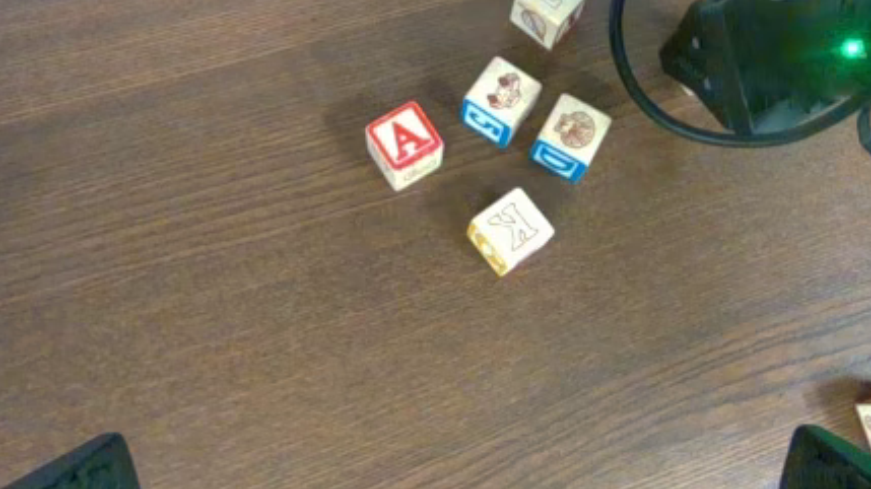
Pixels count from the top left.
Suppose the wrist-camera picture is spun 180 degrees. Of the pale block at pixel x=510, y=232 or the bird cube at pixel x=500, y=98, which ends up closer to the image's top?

the pale block

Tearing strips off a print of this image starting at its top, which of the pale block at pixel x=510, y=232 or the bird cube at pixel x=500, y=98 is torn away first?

the bird cube

